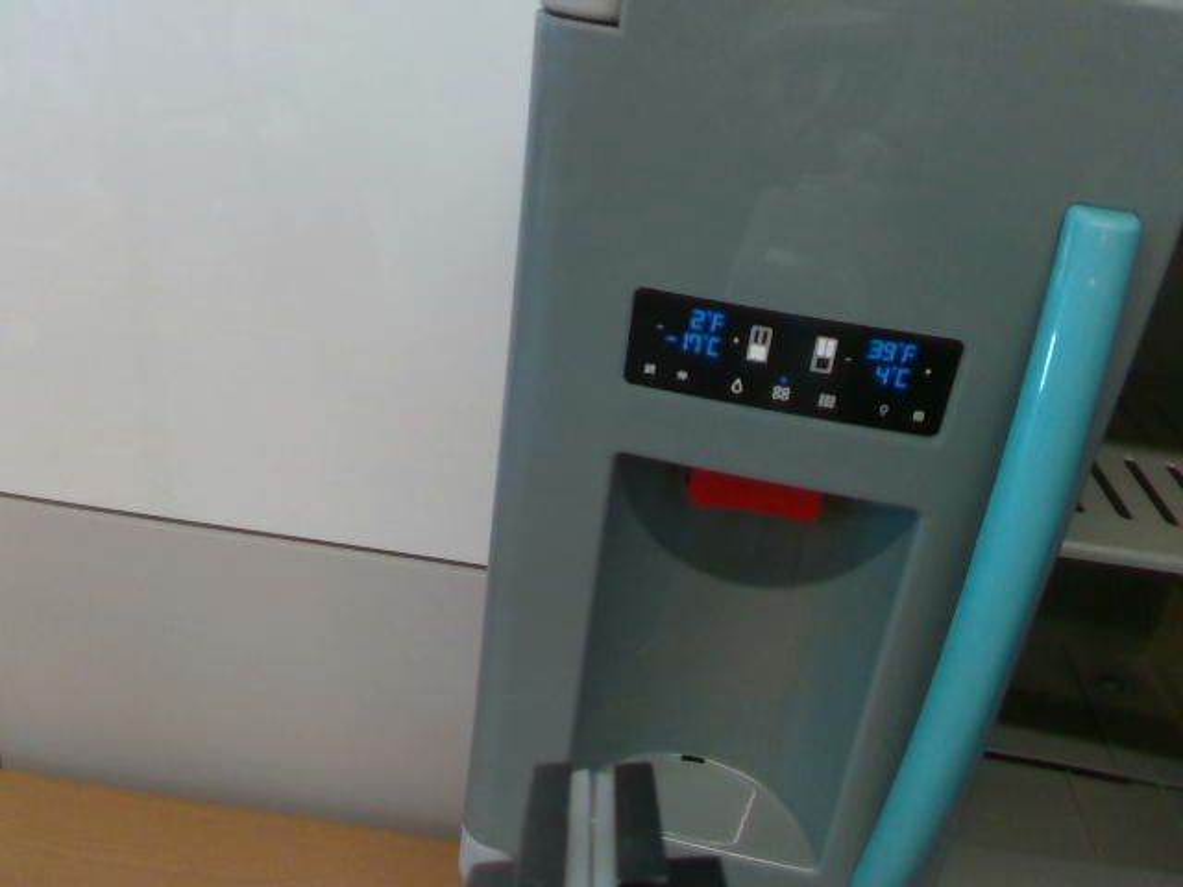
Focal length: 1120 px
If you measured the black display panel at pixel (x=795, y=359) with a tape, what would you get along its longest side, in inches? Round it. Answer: Approx. 3 inches.
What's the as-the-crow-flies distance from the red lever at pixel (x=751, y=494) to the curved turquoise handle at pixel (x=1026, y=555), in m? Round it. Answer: Approx. 0.08 metres.
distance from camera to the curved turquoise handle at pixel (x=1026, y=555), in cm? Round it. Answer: Approx. 29 centimetres.
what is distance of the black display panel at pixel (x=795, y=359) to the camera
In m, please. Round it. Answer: Approx. 0.29 metres.
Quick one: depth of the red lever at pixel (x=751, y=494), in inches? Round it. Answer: Approx. 13 inches.
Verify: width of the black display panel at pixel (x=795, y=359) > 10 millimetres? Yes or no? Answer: Yes.
